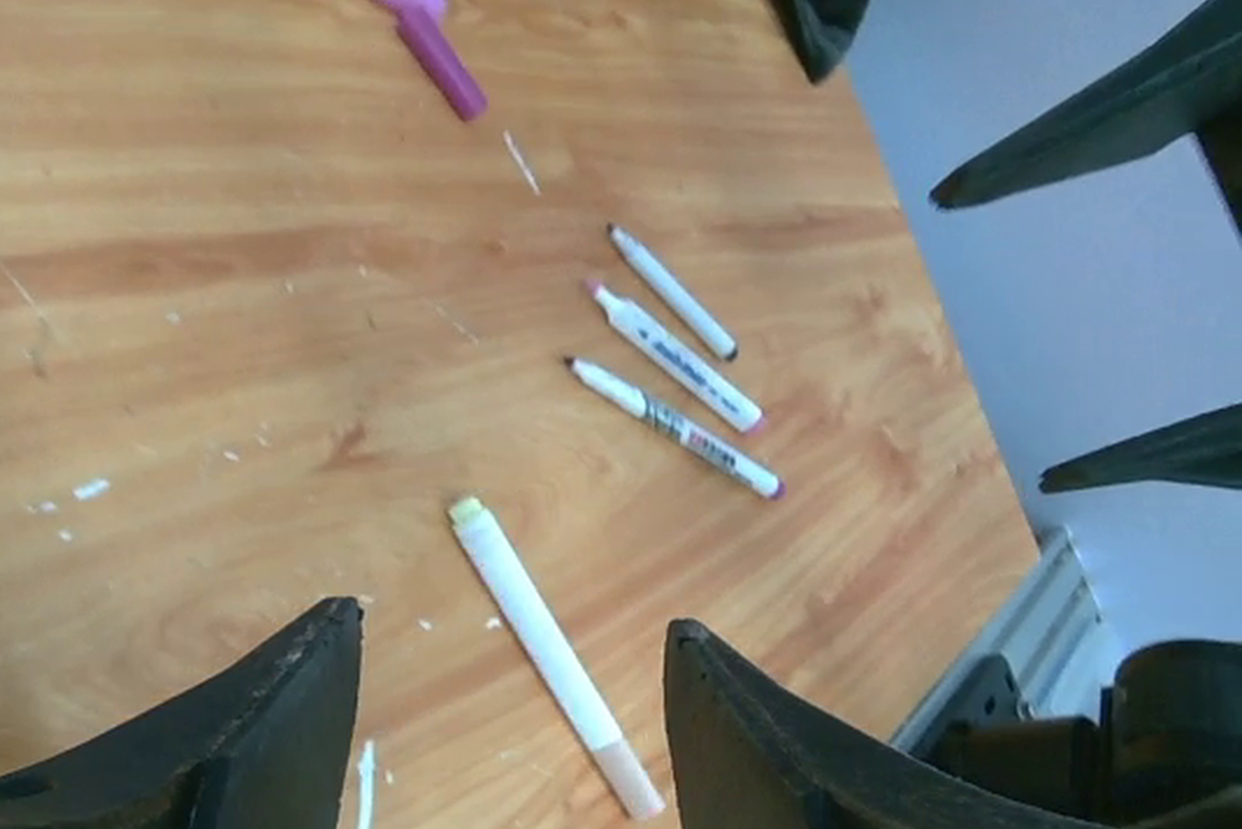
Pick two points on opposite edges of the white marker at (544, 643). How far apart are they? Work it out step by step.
Actual size ~ 12.4 cm
Edges: (460, 503), (648, 815)
Size in pixels = sqrt((648 - 460)**2 + (815 - 503)**2) = 364 px
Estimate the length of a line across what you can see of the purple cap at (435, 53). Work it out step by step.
Actual size ~ 4.4 cm
Edges: (403, 9), (479, 112)
Size in pixels = sqrt((479 - 403)**2 + (112 - 9)**2) = 128 px
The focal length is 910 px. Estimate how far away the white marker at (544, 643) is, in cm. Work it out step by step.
Depth = focal length * actual size / size in pixels = 910 * 12.4 / 364 = 31.0 cm
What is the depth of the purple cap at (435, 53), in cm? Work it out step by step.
Depth = focal length * actual size / size in pixels = 910 * 4.4 / 128 = 31.3 cm
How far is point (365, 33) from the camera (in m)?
0.319
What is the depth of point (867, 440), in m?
0.494
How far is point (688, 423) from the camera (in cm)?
37.0
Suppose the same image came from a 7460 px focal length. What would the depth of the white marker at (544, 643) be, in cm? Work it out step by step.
Depth = focal length * actual size / size in pixels = 7460 * 12.4 / 364 = 254.1 cm
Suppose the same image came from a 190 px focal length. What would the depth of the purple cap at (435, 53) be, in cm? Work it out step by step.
Depth = focal length * actual size / size in pixels = 190 * 4.4 / 128 = 6.5 cm
